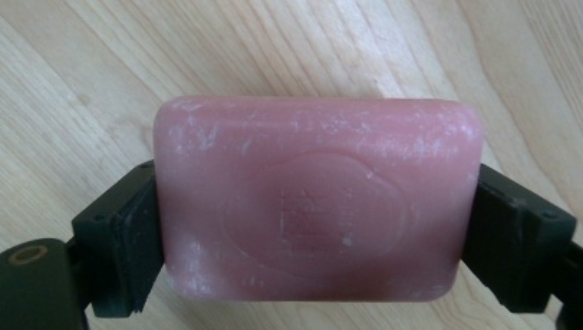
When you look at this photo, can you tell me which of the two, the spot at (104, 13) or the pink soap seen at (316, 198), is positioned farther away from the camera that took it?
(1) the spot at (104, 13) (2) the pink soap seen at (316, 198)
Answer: (1)
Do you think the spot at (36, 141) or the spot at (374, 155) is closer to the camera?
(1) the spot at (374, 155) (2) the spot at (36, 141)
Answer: (1)
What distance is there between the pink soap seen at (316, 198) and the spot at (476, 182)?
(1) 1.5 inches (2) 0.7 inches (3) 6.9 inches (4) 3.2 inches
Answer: (1)
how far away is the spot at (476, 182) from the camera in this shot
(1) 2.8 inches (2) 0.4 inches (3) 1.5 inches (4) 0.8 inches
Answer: (1)
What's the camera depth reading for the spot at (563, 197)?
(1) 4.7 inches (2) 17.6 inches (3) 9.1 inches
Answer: (1)
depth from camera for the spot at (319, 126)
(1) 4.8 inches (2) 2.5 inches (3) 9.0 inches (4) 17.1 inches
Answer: (2)
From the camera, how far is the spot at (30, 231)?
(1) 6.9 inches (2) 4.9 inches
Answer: (2)
